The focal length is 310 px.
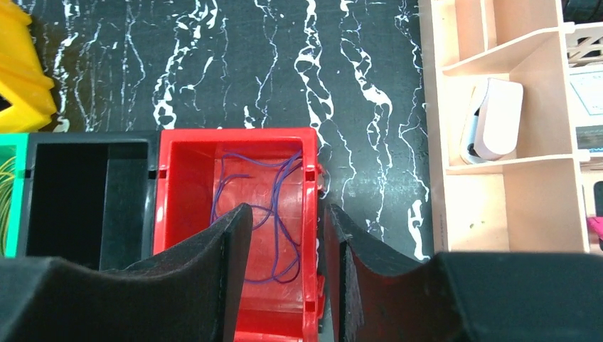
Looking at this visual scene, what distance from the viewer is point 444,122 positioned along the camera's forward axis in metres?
0.24

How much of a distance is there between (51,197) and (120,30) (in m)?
0.20

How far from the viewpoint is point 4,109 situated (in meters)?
0.30

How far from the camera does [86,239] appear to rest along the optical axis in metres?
0.30

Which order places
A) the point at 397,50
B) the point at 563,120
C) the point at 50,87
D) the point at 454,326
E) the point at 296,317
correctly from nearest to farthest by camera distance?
the point at 454,326 → the point at 563,120 → the point at 296,317 → the point at 397,50 → the point at 50,87

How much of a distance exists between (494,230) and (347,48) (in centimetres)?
21.3

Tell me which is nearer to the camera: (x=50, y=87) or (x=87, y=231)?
(x=87, y=231)

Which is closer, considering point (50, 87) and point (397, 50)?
point (397, 50)

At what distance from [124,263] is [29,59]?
25.1 centimetres

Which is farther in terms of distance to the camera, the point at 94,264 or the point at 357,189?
the point at 94,264

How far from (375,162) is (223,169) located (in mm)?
146

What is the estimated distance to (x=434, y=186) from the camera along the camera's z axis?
0.26m

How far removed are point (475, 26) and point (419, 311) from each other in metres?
0.27

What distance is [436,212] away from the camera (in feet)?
0.85

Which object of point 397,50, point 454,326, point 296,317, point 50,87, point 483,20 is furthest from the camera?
point 50,87

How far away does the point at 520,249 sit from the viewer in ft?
0.80

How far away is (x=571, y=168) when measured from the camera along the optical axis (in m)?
0.18

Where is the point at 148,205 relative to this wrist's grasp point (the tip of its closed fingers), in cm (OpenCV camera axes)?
(-10.8, 0.6, 8.3)

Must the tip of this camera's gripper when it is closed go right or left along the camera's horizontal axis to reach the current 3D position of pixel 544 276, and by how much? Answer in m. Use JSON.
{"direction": "right", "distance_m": 0.033}

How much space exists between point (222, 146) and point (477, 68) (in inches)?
8.23

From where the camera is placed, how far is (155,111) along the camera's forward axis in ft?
1.07

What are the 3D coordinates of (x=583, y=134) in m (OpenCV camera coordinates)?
(0.201, -0.028, 0.218)

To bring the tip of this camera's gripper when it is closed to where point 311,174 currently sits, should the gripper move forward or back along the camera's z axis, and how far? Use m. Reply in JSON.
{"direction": "forward", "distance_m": 0.069}

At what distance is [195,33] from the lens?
12.97 inches

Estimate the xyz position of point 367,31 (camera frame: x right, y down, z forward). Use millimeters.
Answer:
(65, -139, 300)

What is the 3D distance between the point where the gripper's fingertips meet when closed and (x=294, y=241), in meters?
0.15

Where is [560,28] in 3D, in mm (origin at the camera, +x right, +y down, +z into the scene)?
(160, -90, 189)
